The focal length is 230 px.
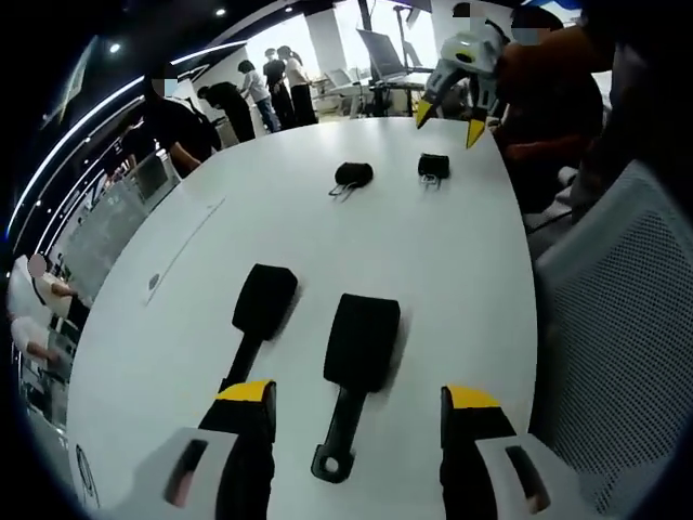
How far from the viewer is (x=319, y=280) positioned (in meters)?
0.241

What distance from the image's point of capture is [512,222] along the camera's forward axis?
9.38 inches

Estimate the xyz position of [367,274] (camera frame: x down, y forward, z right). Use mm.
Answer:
(-1, 234, 11)

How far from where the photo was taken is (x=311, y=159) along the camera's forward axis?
43.4cm

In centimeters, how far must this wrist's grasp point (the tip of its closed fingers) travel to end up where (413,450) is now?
8.4

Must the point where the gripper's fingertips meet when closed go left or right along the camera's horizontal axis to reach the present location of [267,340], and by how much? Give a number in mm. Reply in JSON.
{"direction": "left", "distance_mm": 91}

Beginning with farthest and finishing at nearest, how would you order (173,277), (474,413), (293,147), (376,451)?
(293,147) > (173,277) > (376,451) > (474,413)

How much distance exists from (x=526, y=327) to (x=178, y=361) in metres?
0.390

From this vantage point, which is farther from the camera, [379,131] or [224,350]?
[379,131]

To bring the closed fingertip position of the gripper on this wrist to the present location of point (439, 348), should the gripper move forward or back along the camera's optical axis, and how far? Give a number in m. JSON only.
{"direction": "forward", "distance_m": 0.061}

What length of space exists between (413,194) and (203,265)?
0.333 m

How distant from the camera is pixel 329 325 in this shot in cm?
20.9

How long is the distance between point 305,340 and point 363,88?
223.0 cm

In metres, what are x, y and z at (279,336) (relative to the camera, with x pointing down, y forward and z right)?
(0.059, 0.210, -0.075)

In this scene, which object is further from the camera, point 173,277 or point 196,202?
point 196,202

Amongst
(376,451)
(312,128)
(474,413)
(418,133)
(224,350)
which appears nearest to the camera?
(474,413)

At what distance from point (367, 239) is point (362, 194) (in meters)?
0.095

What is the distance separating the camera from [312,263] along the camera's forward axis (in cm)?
25.7

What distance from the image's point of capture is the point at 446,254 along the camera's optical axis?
230 mm

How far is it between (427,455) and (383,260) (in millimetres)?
190

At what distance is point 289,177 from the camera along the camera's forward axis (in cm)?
40.3

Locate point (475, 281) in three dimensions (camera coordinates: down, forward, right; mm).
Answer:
(5, 205, 117)

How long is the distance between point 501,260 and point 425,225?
0.324ft

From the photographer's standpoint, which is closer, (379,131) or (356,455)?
(356,455)

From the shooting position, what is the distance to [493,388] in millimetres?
146

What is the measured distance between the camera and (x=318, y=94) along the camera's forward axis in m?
3.057

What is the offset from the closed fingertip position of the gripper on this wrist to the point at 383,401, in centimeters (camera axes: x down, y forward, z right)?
(4.0, 4.5, 1.8)
